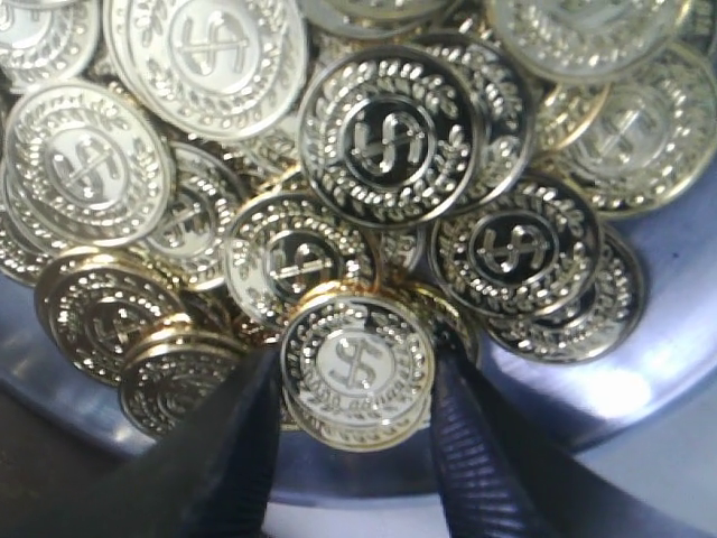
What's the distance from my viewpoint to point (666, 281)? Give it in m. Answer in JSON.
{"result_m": 0.113}

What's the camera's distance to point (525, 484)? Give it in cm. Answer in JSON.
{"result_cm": 7.0}

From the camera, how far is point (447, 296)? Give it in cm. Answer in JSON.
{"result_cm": 12.0}

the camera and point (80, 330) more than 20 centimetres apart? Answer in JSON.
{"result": false}

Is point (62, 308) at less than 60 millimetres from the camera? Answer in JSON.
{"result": false}

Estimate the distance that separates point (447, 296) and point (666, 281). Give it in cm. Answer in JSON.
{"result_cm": 4.4}

